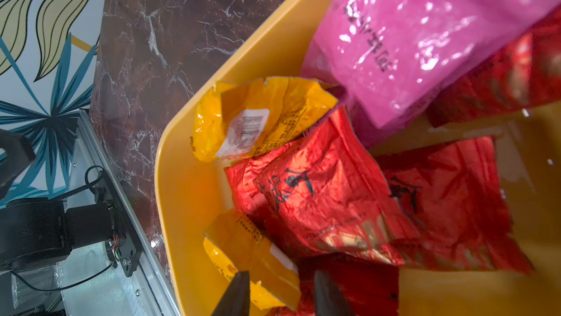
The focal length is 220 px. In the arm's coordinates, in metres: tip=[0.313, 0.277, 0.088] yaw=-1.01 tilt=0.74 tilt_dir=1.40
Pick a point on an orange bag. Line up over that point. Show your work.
Orange bag: pixel (254, 252)
Going straight down, the gripper lands at: (311, 258)
Offset right in the image ≈ -0.022 m
Offset up in the image ≈ 0.004 m
Image right, in the arm's axes = (cos(yaw), sin(yaw)) = (cos(-1.01), sin(-1.01)) = (0.532, -0.847)
Image up, in the arm's axes = (-sin(yaw), cos(yaw)) = (0.847, 0.532)
Move = offset right × image right + offset up × image up = -0.022 × (0.532, -0.847) + 0.004 × (0.847, 0.532) = (-0.008, 0.021) m
Target = tip + move = (0.313, 0.277) + (-0.008, 0.021) = (0.305, 0.298) m
Length of the move = √((-0.008)² + 0.021²) = 0.022 m
Lined up before the move (within 0.02 m)? 0.022 ≥ 0.02, so no
